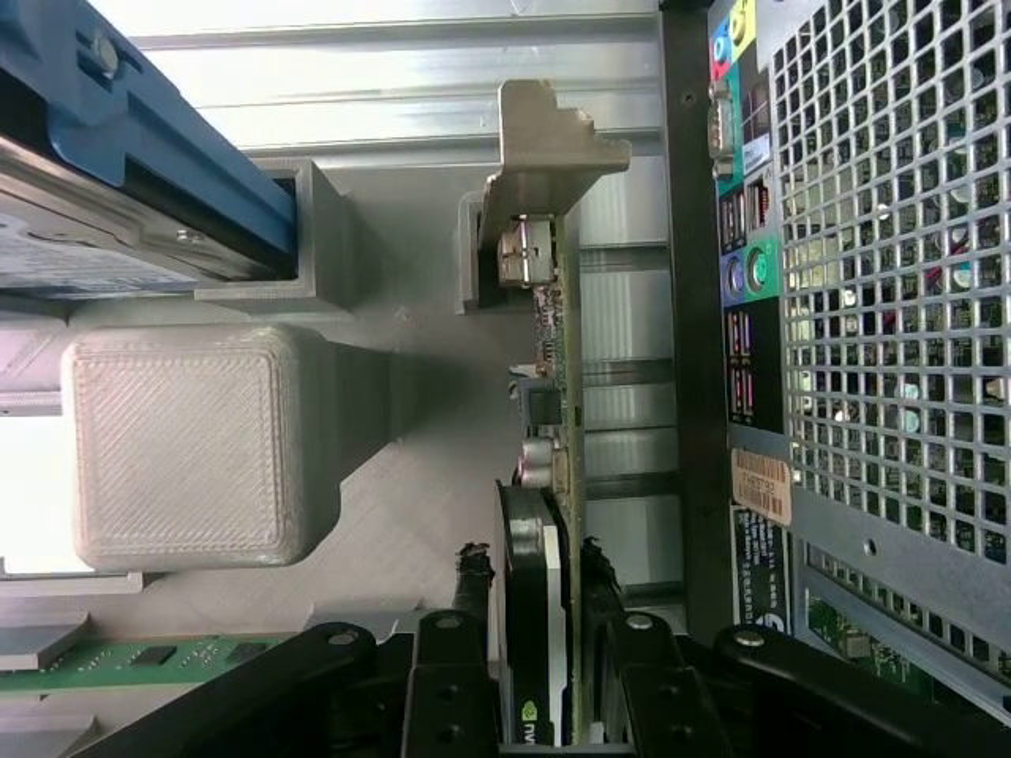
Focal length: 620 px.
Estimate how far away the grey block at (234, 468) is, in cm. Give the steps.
Actual span ≈ 2.8 cm
Endpoints: (227, 323), (239, 568)
Apparent span = √((239 − 227)² + (568 − 323)²) = 245 px
Depth = focal length × actual span ÷ apparent span = 620 × 2.8 ÷ 245 = 7.1 cm
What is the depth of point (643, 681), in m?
0.09
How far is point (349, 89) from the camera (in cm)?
21.2
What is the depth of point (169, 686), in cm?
18.2
